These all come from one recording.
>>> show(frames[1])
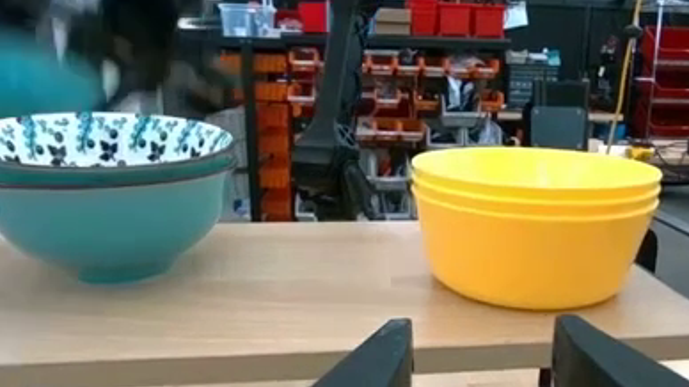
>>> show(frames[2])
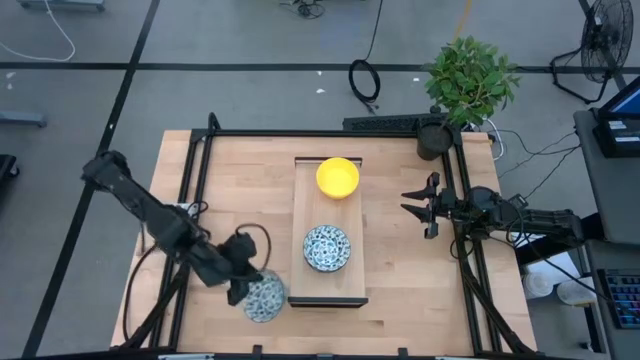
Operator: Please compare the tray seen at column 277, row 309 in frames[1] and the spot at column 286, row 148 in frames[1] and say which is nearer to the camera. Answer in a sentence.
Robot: The nearer one is the tray seen at column 277, row 309 in frames[1].
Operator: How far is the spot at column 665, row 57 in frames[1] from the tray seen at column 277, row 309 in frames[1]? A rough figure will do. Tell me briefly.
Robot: Best guess: 4.6 m.
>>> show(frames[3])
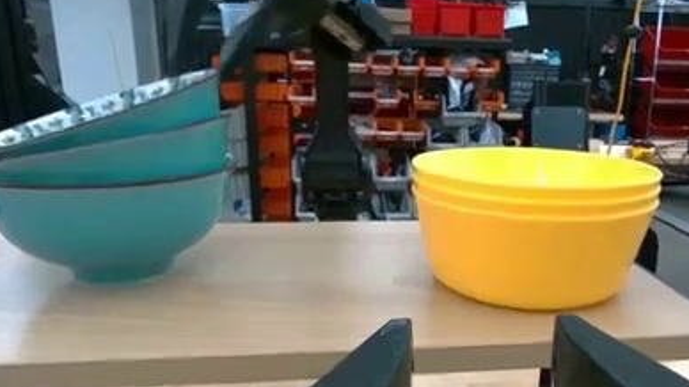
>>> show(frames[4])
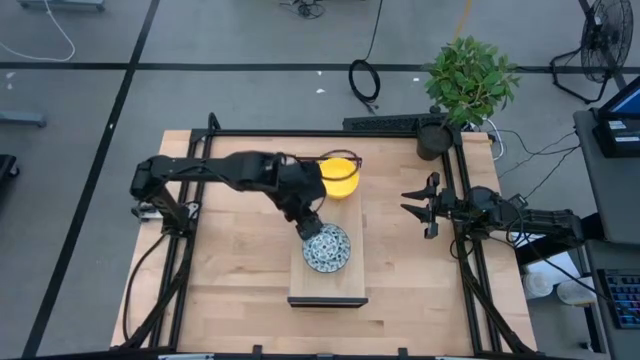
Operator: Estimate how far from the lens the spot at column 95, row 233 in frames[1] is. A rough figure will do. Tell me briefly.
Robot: Estimated at 0.3 m.
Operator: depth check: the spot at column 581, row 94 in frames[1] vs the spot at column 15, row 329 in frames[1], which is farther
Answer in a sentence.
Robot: The spot at column 581, row 94 in frames[1] lies farther out.
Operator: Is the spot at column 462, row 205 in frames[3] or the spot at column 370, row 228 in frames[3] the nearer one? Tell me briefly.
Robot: Closer: the spot at column 462, row 205 in frames[3]
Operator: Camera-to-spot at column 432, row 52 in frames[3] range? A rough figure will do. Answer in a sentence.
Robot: It's about 2.4 m away.
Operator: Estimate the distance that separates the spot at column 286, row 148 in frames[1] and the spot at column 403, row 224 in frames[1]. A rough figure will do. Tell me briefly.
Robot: About 2.3 m.
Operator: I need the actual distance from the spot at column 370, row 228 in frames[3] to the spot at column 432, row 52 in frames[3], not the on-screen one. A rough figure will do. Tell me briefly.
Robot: Somewhere around 2.2 m.
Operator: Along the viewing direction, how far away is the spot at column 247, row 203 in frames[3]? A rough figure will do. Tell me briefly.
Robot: 2.9 m.
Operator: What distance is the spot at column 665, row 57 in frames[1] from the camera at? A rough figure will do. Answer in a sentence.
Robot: It's 4.0 m away.
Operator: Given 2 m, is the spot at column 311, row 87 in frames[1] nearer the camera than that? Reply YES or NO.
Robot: NO
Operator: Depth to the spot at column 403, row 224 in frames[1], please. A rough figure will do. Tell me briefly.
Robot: 0.4 m or so.
